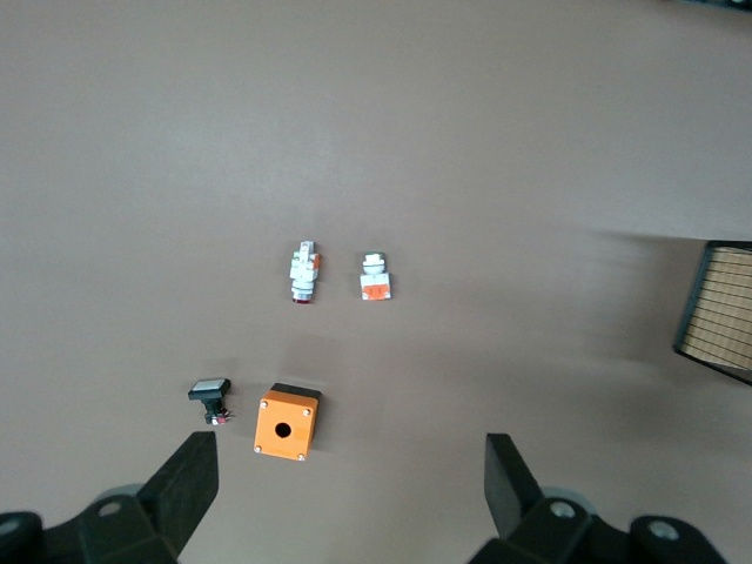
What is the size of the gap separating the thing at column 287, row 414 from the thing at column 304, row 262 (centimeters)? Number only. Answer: 12.0
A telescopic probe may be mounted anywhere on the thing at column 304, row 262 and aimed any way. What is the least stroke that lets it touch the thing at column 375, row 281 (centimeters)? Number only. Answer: 5.8
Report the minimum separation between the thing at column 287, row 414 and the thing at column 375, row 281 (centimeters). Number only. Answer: 15.5
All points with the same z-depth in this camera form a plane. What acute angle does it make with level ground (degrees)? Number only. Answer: 8
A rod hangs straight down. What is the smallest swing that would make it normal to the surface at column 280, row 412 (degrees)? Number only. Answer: 2
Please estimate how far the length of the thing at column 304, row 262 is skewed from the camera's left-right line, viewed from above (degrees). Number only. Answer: 89
